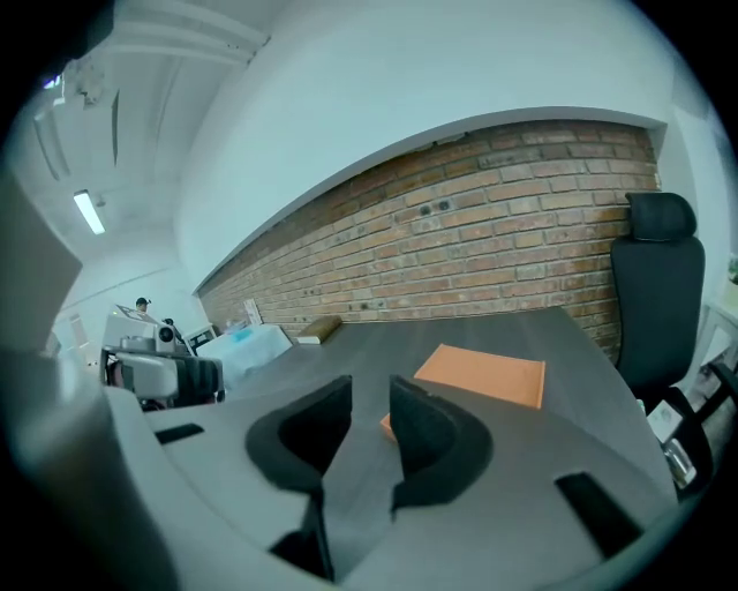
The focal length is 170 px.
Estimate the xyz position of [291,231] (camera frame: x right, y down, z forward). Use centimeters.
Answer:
(-45.2, -35.5, 93.4)

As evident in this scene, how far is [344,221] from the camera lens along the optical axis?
2.503 feet

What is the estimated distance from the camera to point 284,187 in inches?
26.89

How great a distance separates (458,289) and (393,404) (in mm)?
635

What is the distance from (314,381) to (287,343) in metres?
0.926

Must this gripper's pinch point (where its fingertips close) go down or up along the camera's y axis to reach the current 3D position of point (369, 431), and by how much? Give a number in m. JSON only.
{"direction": "down", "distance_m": 0.250}

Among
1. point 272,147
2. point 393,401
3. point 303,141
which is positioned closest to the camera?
point 393,401

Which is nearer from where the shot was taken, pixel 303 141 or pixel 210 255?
pixel 303 141

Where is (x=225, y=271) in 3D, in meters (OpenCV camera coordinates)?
(-1.567, -0.223, 1.578)

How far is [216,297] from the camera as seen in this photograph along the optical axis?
2.039 meters

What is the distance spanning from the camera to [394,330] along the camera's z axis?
0.725 metres

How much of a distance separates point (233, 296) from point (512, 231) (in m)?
2.348

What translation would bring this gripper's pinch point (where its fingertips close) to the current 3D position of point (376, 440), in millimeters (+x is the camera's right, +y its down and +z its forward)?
(23, 253, 187)

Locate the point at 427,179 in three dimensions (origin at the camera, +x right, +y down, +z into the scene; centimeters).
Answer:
(21.5, -41.3, 55.3)

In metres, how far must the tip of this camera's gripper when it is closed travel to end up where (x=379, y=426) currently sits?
0.327

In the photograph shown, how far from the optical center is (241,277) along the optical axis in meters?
1.413

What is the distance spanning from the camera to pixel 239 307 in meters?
1.671

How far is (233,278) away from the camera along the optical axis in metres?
1.516

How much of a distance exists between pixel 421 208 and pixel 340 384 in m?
0.664

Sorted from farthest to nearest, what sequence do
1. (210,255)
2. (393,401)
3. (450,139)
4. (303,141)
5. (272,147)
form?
(210,255) > (272,147) > (303,141) > (450,139) > (393,401)

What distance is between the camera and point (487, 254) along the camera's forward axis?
546mm

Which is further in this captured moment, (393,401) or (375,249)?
(375,249)

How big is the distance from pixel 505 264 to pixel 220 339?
81.12 inches

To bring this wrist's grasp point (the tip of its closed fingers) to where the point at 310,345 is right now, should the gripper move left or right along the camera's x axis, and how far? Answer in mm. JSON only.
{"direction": "left", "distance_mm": 275}

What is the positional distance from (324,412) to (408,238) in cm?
67.4

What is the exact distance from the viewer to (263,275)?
1212 mm

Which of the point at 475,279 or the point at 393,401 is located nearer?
the point at 393,401
